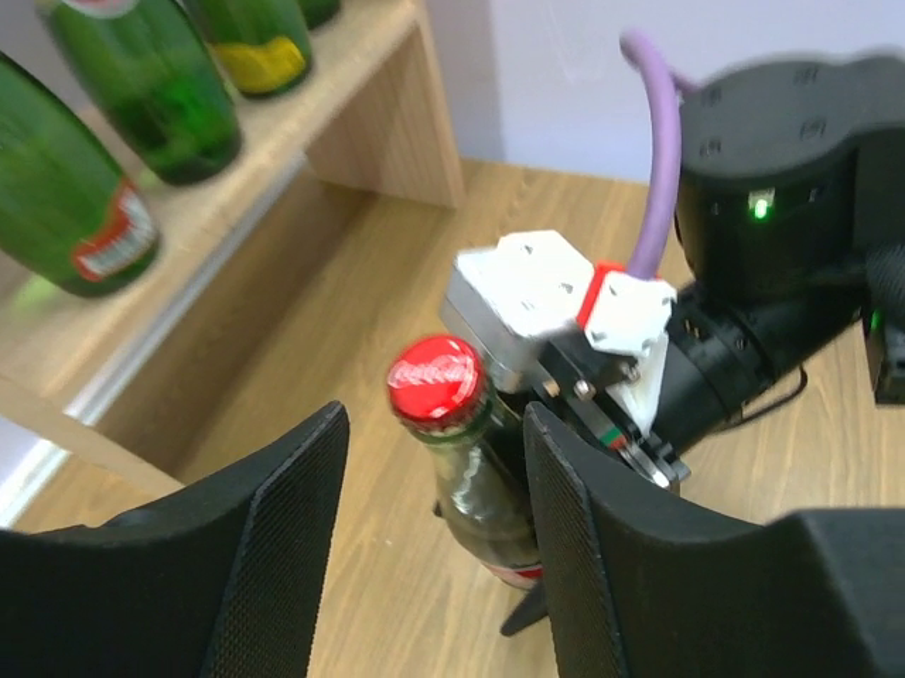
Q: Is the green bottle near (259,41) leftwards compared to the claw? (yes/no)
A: Yes
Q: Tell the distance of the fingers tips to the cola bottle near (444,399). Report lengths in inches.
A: About 0.7 inches
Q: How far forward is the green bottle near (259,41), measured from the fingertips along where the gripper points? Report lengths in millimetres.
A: About 283 millimetres
